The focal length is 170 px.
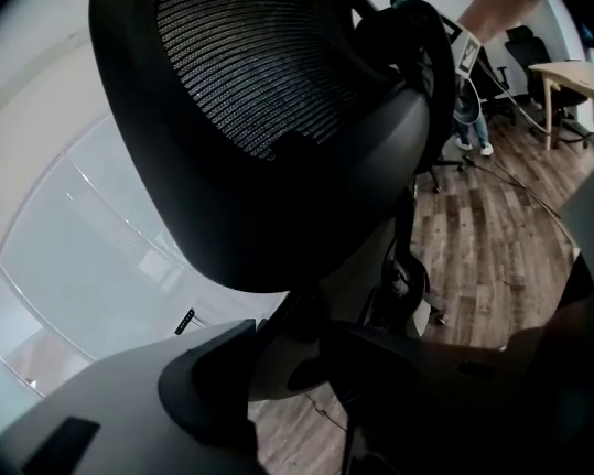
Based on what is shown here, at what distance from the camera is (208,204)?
0.14 metres

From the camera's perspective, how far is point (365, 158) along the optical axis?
0.463 ft

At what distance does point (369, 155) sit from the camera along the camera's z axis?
5.56 inches

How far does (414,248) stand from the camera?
1.08 m

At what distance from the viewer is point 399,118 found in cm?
14.3

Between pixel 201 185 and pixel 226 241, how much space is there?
59 mm

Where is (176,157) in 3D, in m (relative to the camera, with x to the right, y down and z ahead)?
(-0.124, -0.085, 0.141)

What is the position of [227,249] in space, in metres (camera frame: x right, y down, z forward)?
(-0.065, 0.011, 0.147)

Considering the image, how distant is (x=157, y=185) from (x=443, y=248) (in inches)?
54.99

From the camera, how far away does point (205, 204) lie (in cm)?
14.2

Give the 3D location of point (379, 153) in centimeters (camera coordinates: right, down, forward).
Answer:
(7.9, -8.0, 14.1)

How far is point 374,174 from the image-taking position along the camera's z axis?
145 millimetres

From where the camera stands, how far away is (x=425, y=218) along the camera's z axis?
1167mm

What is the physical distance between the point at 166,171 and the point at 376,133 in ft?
0.71

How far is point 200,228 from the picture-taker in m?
0.15
